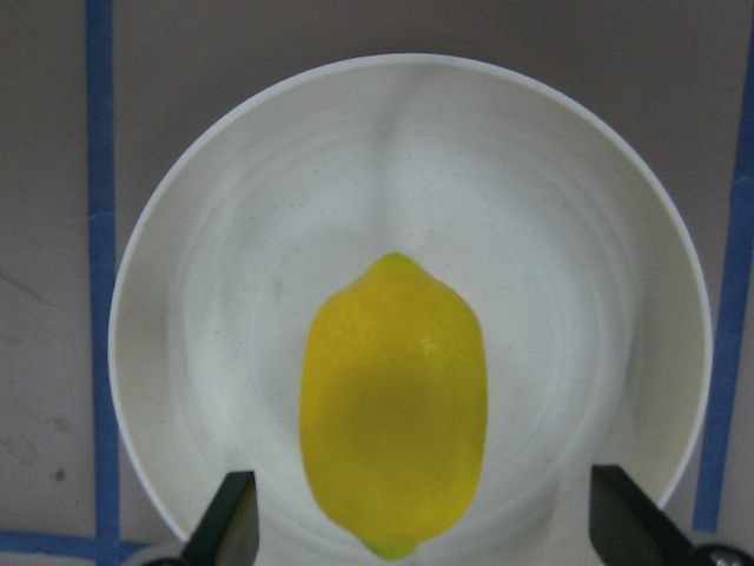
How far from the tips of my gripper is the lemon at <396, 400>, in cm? The gap is 3.1 centimetres.
